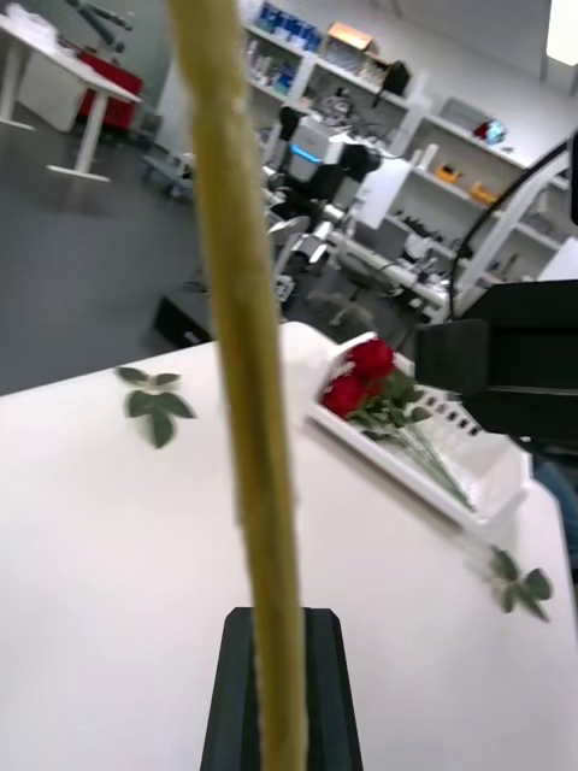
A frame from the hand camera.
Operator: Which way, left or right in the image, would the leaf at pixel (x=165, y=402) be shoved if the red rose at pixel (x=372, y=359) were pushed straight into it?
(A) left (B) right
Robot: (A)
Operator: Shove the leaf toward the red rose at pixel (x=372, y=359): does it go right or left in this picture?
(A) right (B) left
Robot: (A)
